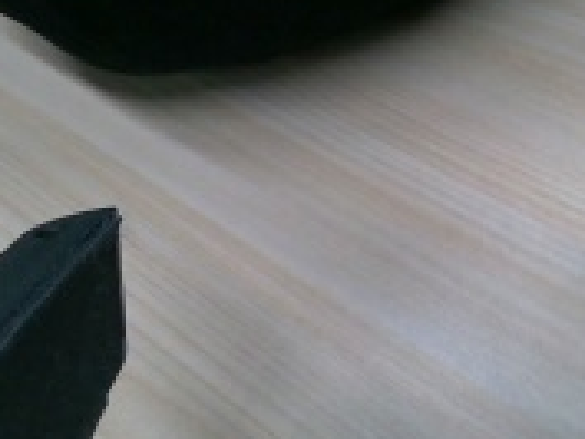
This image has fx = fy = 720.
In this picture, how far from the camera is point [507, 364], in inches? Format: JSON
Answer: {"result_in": 5.0}
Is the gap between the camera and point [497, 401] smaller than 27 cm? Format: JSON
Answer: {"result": true}
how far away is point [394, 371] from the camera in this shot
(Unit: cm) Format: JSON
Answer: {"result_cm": 12.9}
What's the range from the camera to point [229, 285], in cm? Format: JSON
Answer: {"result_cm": 14.4}
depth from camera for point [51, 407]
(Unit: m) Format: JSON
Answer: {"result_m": 0.077}
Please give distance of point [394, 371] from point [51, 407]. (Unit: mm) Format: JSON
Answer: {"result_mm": 68}
